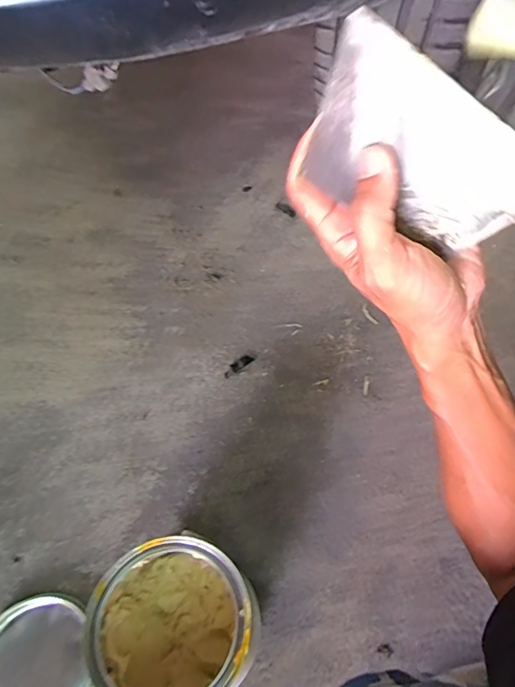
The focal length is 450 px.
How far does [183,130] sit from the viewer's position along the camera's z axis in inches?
43.67

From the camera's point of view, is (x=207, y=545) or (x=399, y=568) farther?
(x=399, y=568)

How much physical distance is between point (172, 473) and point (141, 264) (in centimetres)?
41.9

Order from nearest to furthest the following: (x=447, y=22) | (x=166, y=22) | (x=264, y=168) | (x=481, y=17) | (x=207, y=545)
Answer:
(x=481, y=17) → (x=166, y=22) → (x=207, y=545) → (x=447, y=22) → (x=264, y=168)

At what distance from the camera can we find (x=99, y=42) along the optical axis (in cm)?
37.0

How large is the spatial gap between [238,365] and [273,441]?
14.8 centimetres

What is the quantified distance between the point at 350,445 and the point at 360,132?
1.721 ft

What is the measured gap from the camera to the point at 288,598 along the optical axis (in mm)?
576

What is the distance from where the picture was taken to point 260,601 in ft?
1.844

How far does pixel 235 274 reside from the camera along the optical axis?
0.878 meters

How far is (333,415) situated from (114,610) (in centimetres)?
40.2

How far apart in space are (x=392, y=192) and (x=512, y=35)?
6.26 inches

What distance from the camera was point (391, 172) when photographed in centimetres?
24.2

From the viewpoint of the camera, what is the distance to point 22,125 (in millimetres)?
1120

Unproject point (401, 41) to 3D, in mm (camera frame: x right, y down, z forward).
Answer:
(64, -134, 206)

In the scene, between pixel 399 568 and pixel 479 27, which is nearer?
pixel 479 27

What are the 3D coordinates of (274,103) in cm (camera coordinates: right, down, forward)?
(4.4, -60.3, 117.6)

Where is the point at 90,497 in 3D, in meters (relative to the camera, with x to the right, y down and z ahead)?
(-0.239, 0.220, 0.647)

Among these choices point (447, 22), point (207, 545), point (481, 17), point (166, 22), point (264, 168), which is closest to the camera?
point (481, 17)

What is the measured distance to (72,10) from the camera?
12.84 inches

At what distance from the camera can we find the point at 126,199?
3.214 ft

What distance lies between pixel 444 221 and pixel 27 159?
104.9 centimetres

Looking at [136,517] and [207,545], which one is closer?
[207,545]
